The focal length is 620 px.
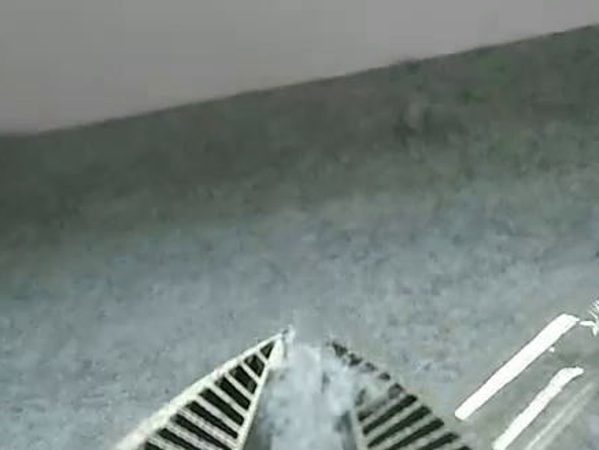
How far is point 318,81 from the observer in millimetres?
496

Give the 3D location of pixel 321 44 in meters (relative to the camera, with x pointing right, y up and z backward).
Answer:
(0.018, 0.144, -0.501)

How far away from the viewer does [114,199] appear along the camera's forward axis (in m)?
0.46

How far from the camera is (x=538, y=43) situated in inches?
17.62

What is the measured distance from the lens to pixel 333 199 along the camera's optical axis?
1.292 ft

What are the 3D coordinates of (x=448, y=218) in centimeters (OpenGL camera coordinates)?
(8.6, 0.4, -35.4)

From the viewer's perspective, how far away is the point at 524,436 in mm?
256

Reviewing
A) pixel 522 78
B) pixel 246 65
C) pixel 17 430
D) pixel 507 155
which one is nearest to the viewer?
pixel 17 430

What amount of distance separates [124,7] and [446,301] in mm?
350

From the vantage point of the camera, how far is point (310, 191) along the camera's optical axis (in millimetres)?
405

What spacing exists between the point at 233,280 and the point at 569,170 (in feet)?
0.68

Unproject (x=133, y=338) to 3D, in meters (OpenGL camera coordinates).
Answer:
(-0.096, -0.065, -0.359)

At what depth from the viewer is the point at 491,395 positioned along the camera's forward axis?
273 millimetres

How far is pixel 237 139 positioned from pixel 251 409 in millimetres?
378

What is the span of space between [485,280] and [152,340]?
0.19 m

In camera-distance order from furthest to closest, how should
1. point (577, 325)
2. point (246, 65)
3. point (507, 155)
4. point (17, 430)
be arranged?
point (246, 65), point (507, 155), point (17, 430), point (577, 325)

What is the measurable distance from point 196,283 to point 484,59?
0.26 m

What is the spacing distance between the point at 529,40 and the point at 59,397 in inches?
15.46

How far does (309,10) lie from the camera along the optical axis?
0.48 m

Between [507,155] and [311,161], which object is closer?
[507,155]

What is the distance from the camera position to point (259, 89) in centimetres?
51.1

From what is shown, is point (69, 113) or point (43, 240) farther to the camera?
point (69, 113)

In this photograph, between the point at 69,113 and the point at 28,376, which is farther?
the point at 69,113
